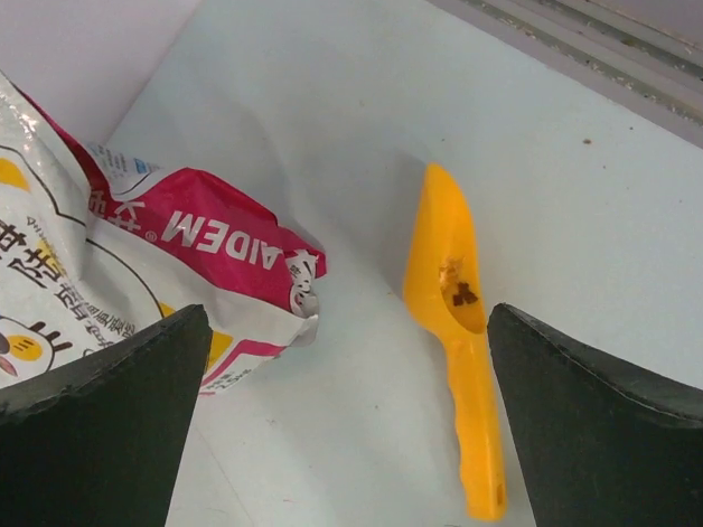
(1) How far ahead of the fingertips, in the direction they point, is the yellow scoop?
A: 9.7 centimeters B: 17.1 centimeters
Solution: A
(2) Left of the end effector or right of it, where's the yellow scoop?
A: right B: left
Solution: A
